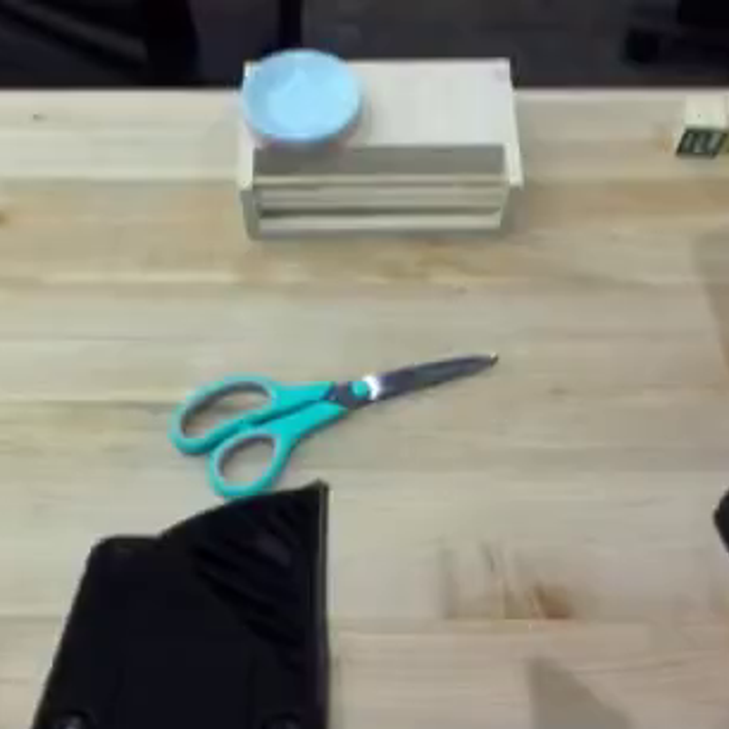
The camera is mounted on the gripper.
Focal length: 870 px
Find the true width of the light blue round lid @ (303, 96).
approx. 7.8 centimetres
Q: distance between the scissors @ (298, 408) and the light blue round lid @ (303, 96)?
approx. 20.9 centimetres
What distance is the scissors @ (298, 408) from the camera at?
approx. 53.7 centimetres
